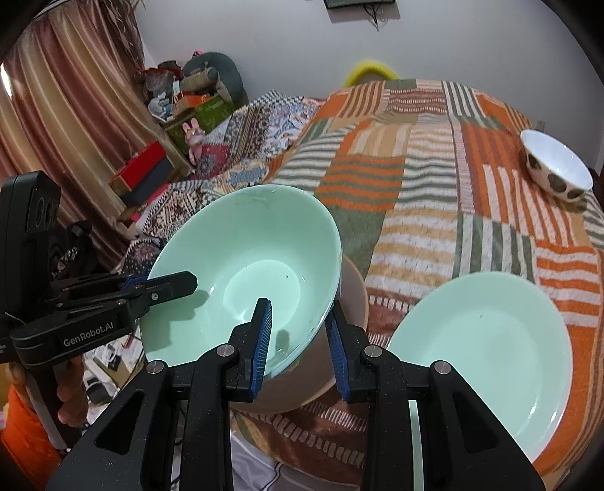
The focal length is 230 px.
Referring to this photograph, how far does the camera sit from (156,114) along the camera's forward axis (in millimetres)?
1269

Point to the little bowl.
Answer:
(554, 166)

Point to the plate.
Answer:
(487, 355)

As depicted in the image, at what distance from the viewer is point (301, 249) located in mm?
157

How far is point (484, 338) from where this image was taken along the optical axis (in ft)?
0.427

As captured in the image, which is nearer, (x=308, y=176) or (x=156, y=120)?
(x=308, y=176)

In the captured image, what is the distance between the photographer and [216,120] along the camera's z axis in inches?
51.40

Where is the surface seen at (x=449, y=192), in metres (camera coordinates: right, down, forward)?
(0.174, -0.067, 0.217)

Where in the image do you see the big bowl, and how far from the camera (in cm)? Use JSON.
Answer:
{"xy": [246, 272], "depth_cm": 17.9}

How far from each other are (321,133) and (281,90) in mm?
1149

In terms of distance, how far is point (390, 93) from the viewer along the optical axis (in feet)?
1.816

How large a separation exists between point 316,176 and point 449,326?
0.269 meters

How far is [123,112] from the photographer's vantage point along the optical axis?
3.493ft

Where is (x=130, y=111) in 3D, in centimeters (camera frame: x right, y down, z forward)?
(-113.8, -96.6, 108.9)

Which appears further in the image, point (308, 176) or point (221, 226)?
point (308, 176)

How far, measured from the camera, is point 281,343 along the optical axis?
0.138 meters

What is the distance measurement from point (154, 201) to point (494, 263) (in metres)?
0.917

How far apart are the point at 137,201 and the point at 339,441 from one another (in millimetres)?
1026

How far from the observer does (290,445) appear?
13.9 cm
